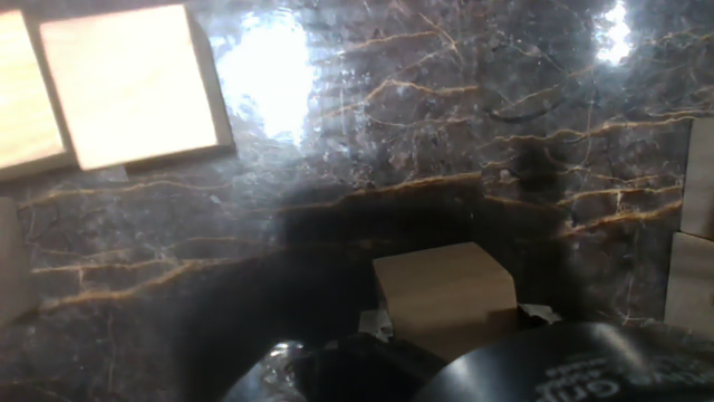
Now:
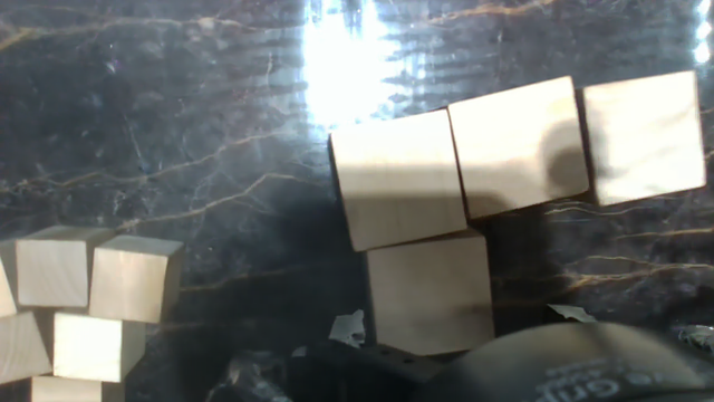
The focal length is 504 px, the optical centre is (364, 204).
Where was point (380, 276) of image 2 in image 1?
out of view
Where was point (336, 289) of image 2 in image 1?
out of view
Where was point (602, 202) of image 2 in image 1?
[86, 166]
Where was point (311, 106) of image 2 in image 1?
out of view
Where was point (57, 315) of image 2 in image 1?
out of view
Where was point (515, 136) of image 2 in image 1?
out of view
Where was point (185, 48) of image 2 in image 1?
out of view
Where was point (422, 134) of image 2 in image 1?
out of view
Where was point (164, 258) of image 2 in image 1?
out of view
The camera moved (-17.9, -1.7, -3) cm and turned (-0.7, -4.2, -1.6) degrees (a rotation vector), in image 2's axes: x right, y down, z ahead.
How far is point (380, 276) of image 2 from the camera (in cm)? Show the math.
Same point in image 1: out of view, so can't triangulate
Depth ≈ 20.7 cm
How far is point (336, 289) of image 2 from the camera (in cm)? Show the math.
Same point in image 1: out of view, so can't triangulate
Depth ≈ 25.7 cm
